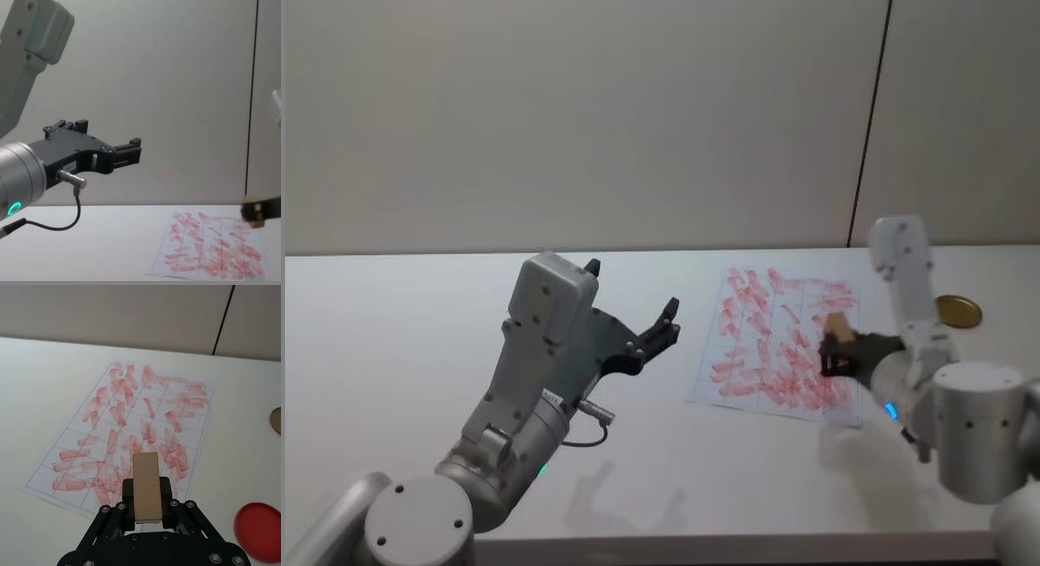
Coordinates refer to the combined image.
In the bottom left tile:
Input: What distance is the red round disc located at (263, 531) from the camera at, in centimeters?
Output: About 25.7 cm.
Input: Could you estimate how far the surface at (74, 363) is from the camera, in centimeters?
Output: About 42.9 cm.
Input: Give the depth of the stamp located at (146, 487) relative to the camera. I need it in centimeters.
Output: About 14.4 cm.
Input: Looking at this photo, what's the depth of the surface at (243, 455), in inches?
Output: About 12.5 in.
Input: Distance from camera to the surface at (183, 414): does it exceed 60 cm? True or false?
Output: False.
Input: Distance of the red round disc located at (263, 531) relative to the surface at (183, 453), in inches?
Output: About 5.0 in.
